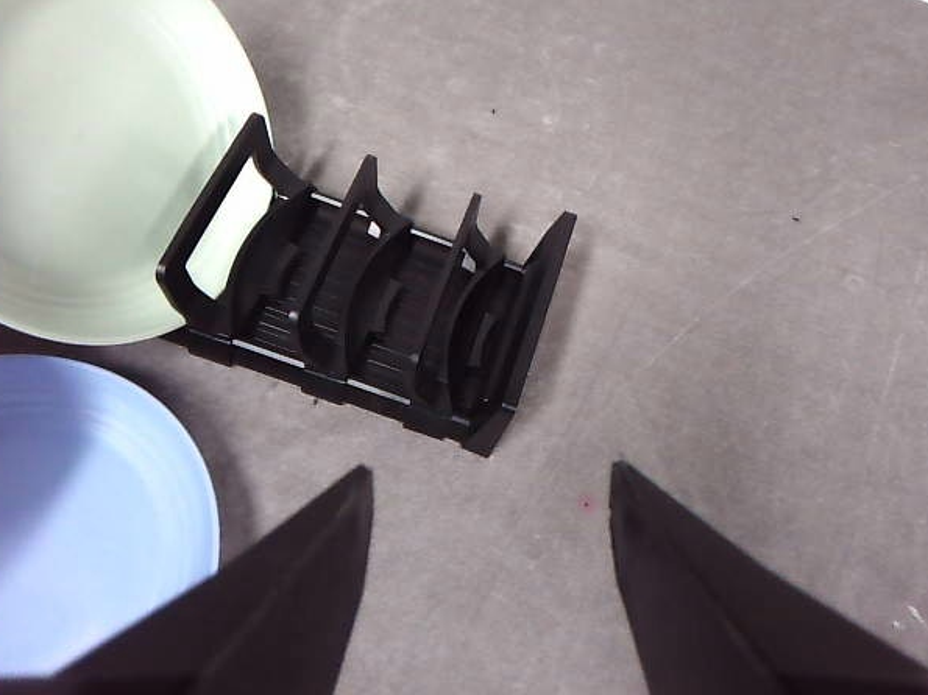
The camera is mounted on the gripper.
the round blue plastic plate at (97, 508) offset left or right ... 18.6 cm left.
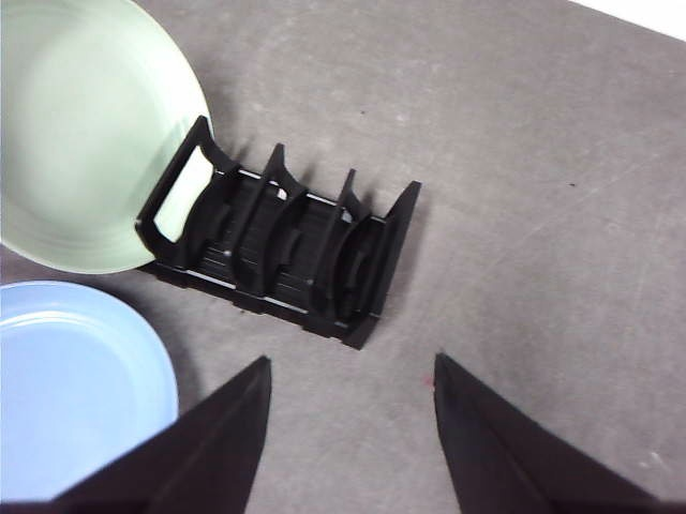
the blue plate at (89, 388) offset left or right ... 18.3 cm left.
